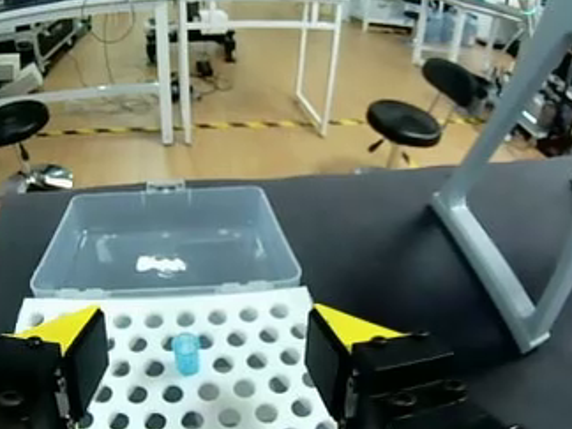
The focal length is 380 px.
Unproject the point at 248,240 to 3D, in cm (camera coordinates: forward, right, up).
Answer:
(25.2, -2.5, -1.8)

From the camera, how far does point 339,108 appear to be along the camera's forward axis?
224.4 cm

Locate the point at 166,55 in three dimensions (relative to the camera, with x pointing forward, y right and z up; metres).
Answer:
(1.443, -0.494, 0.681)

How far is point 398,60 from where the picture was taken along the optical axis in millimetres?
3200

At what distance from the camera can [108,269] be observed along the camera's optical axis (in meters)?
0.215

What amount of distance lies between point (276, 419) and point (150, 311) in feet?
0.223

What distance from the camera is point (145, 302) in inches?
5.86

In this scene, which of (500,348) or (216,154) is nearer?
(500,348)

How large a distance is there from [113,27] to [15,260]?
4020 millimetres

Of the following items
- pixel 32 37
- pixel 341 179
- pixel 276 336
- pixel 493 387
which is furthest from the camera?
pixel 32 37

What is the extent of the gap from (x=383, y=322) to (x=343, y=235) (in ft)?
0.266

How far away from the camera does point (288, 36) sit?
11.195 feet

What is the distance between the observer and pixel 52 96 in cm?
164.3

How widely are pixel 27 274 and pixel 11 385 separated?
0.197m

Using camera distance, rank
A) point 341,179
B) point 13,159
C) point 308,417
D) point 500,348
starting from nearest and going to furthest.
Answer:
point 308,417 → point 500,348 → point 341,179 → point 13,159

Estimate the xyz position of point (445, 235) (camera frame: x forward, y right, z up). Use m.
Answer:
(0.308, 0.141, -0.021)

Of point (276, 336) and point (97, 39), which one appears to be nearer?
point (276, 336)

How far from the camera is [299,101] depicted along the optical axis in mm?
2228

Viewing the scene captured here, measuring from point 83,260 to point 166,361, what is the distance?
0.398 ft

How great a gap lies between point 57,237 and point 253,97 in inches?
86.17

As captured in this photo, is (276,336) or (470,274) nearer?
(276,336)

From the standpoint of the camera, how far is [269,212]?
0.232 meters

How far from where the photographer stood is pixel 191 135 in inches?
72.57
